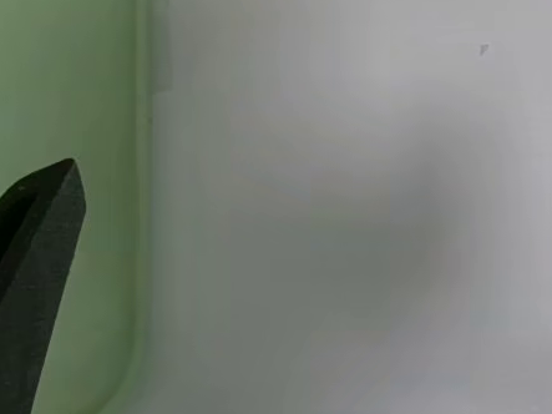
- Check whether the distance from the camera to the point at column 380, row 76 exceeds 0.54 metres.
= no
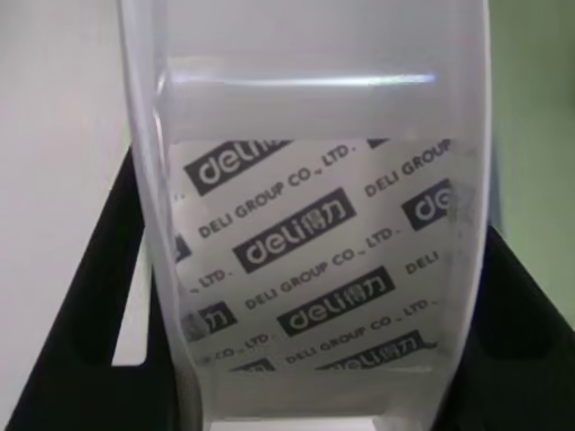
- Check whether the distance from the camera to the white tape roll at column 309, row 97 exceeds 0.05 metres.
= yes
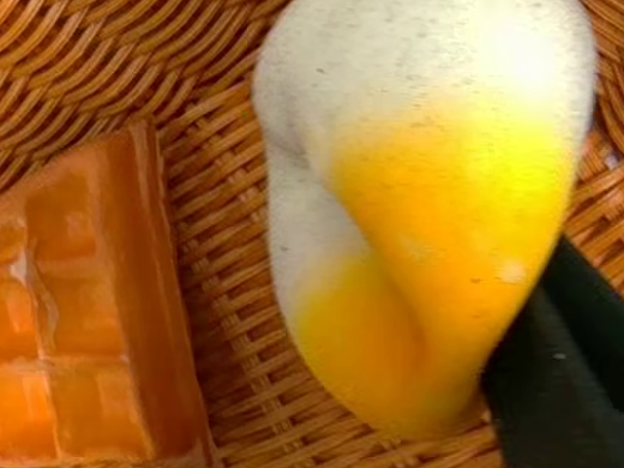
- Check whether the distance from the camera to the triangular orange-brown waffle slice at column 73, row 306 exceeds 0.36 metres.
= no
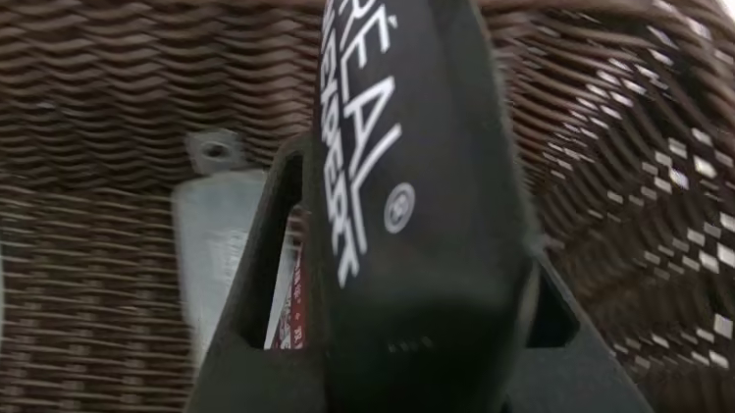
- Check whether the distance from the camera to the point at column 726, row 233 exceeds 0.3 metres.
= no
